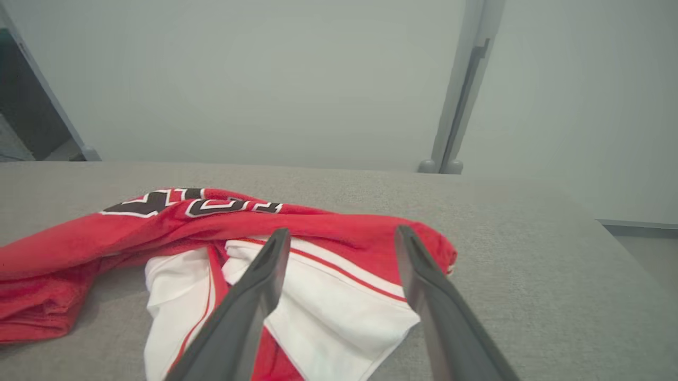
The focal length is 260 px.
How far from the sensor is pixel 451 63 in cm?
49.6

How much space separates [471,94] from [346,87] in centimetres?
25.6

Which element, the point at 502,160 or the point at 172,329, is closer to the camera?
the point at 172,329

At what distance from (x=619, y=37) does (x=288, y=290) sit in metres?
0.691

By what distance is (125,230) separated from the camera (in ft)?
0.597

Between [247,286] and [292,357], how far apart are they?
0.295ft

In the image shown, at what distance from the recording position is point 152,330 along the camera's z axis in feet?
0.516

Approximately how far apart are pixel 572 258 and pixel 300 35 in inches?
21.18

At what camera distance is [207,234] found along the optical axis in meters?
0.192

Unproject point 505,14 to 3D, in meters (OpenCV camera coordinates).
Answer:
(0.289, -0.344, 0.438)

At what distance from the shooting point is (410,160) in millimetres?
637

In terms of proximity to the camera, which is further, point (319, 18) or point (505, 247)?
point (319, 18)

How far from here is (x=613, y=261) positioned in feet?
0.787

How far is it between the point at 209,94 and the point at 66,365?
1.862ft

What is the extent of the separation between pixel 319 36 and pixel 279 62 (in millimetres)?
95

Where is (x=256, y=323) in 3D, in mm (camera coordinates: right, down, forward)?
(-23, 31, 73)

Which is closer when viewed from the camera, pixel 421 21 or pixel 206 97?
pixel 421 21

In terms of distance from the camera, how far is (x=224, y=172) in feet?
1.167

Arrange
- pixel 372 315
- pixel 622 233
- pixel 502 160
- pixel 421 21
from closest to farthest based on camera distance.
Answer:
pixel 372 315
pixel 421 21
pixel 502 160
pixel 622 233

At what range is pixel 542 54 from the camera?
18.41 inches

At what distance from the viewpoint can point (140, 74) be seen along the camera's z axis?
0.567m

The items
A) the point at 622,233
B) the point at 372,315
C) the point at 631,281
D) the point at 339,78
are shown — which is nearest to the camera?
the point at 372,315

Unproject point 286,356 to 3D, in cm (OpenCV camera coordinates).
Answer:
(-3.1, 8.5, 15.6)
